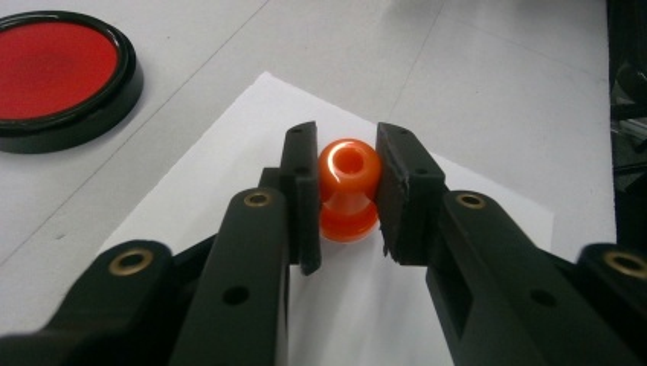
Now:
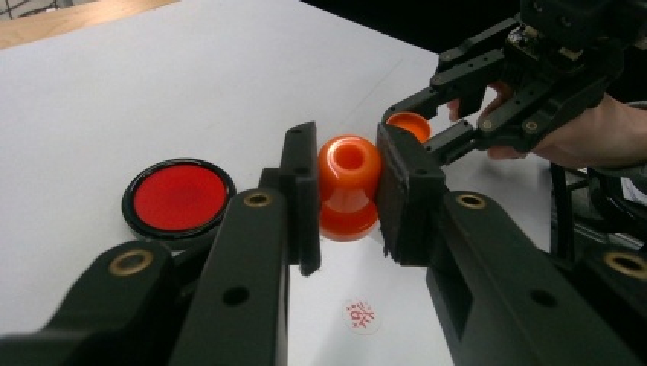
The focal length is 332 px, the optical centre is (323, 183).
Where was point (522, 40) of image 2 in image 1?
moved
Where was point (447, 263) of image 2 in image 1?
on the gripper
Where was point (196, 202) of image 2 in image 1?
[65, 75]
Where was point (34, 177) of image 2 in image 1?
out of view
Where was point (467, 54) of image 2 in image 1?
moved
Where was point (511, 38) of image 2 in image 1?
out of view
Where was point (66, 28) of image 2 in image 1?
out of view
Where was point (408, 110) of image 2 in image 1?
moved
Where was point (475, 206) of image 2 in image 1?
on the gripper
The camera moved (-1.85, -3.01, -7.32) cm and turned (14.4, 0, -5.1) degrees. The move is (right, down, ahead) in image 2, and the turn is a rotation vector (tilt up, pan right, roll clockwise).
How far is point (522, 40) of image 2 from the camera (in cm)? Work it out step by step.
Same point in image 1: it moved, so can't triangulate
Depth by eye ≈ 20.2 cm
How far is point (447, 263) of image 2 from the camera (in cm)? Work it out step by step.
Same point in image 1: it moves with the camera, so can't triangulate
Depth by eye ≈ 7.9 cm
